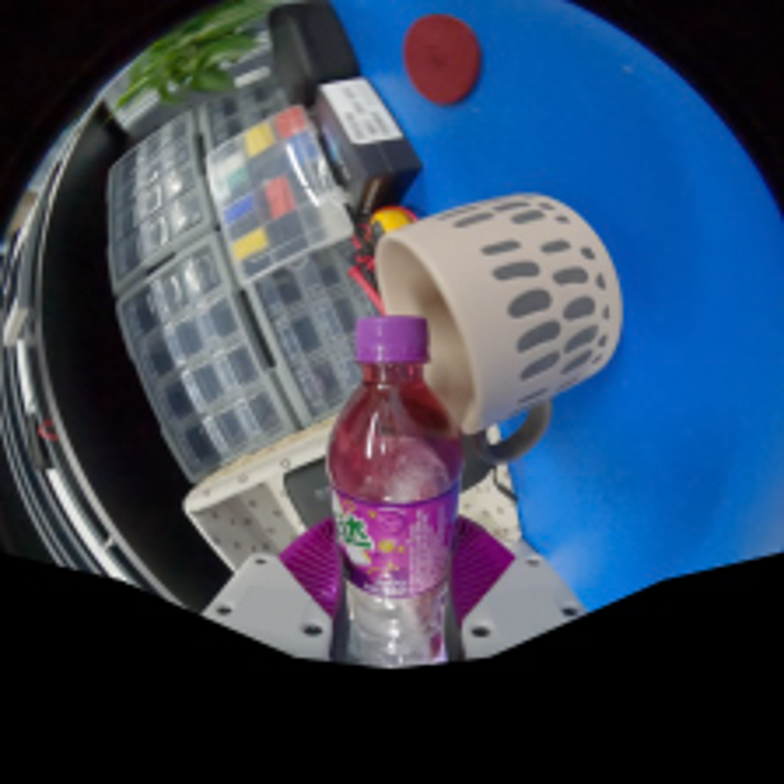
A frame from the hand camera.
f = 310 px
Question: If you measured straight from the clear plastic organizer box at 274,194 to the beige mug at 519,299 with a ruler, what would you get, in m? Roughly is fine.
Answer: About 0.29m.

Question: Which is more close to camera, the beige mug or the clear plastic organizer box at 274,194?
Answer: Looks like the beige mug.

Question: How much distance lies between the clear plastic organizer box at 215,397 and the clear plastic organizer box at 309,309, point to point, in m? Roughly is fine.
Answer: Best guess: 0.16m.

